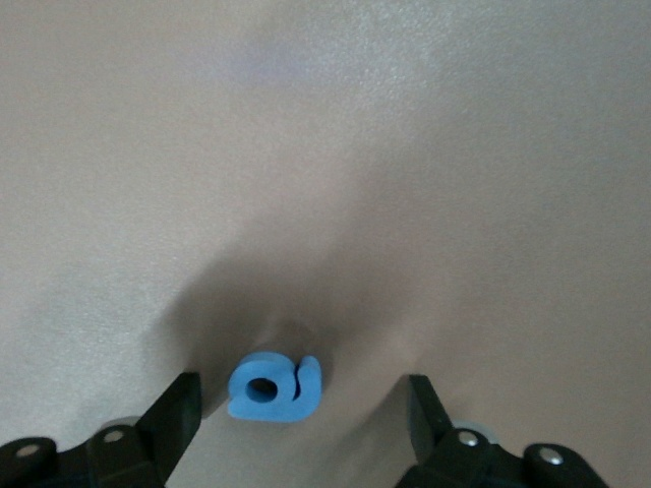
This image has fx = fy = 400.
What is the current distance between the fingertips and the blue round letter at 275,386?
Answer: 23 millimetres
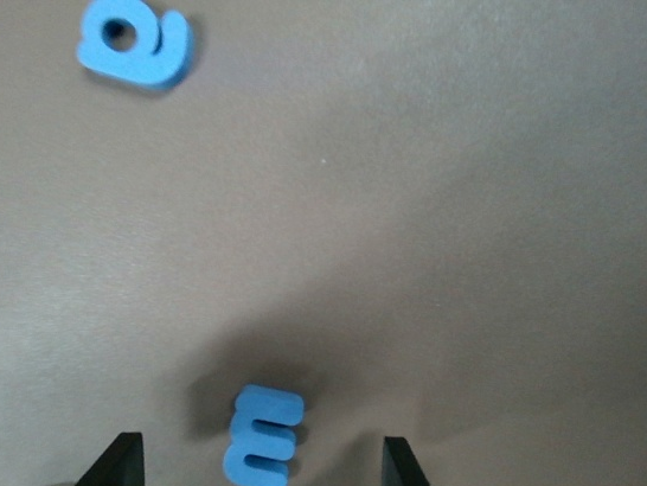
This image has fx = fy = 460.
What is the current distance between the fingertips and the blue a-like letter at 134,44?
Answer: 148 millimetres
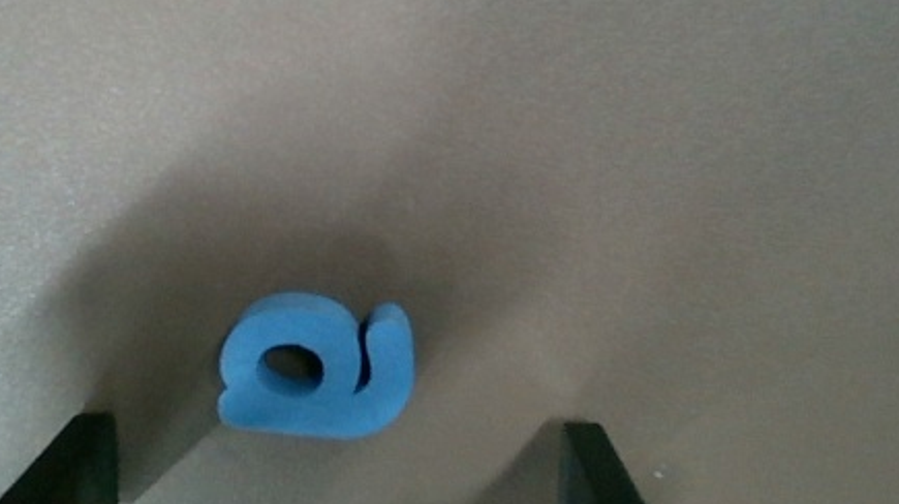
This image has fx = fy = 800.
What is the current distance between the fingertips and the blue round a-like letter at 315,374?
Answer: 32 millimetres
